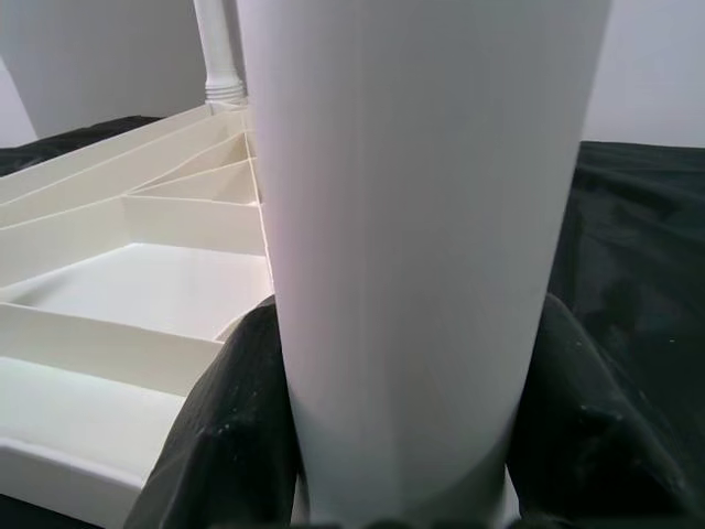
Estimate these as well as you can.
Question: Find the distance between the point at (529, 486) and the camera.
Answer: Depth: 0.061 metres.

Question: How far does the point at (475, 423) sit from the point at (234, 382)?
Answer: I'd say 0.032 metres.

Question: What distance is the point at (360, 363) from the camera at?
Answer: The point at (360, 363) sits about 0.055 metres away.

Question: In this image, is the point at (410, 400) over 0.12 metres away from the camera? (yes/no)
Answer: no

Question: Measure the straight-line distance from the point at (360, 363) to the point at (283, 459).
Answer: approx 0.019 metres

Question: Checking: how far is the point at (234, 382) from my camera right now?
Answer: Close to 0.058 metres.

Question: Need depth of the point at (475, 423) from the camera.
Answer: Its depth is about 0.058 metres.

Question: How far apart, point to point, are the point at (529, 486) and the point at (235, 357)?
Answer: Roughly 0.045 metres in a straight line.

